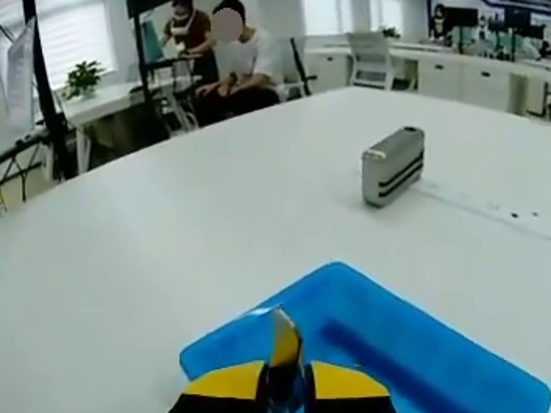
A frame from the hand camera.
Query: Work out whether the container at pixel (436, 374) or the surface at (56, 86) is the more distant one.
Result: the surface at (56, 86)
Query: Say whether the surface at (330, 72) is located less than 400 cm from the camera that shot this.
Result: yes
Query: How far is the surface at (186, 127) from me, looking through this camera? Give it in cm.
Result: approx. 221.8 cm
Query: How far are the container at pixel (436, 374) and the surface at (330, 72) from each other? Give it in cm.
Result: approx. 320.8 cm
